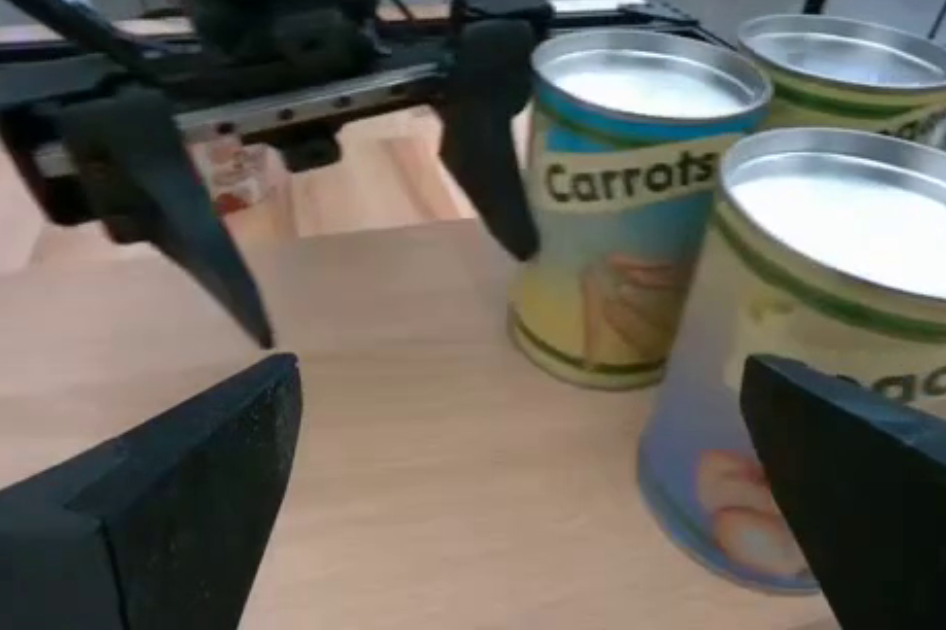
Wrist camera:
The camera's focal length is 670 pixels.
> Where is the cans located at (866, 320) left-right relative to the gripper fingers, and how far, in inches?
right 2.2in
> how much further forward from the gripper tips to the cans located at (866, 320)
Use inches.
0.3in
